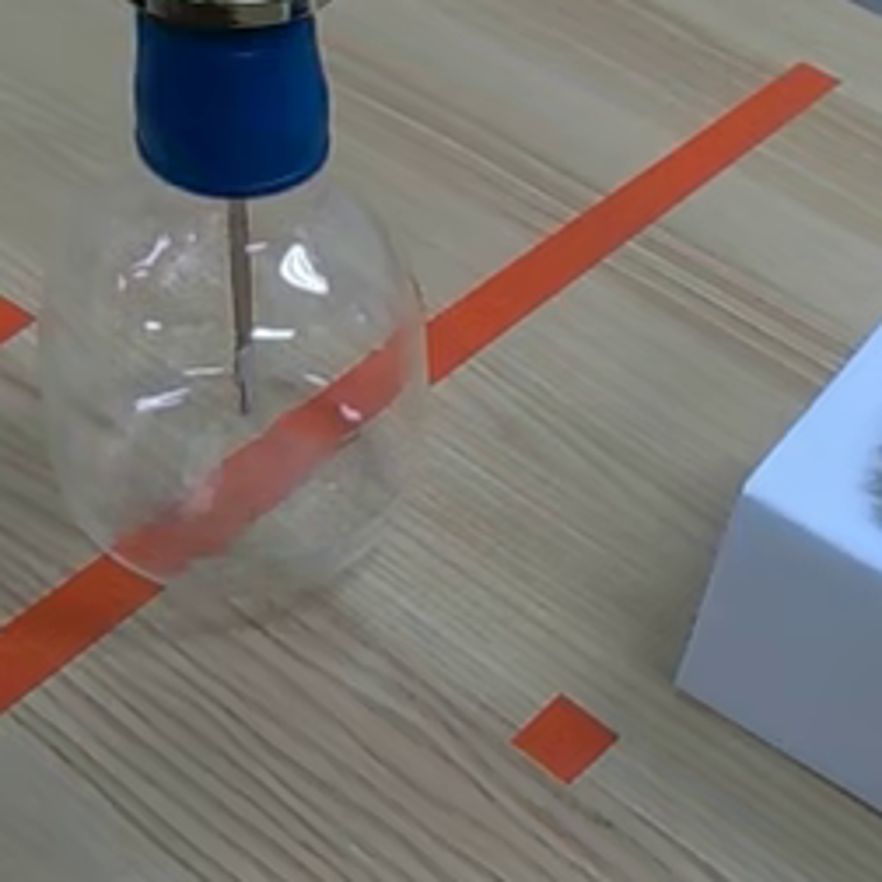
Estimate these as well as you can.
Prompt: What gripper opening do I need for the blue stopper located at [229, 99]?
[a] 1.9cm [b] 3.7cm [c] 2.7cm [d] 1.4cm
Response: b

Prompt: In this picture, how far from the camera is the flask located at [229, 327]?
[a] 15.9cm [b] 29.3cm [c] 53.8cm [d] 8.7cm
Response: b

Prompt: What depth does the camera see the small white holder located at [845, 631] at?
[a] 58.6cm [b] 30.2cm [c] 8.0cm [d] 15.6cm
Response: b

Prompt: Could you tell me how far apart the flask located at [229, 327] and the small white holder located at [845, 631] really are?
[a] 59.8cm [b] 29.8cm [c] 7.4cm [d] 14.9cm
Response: d

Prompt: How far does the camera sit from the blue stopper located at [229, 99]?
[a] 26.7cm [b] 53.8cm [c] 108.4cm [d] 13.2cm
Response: a

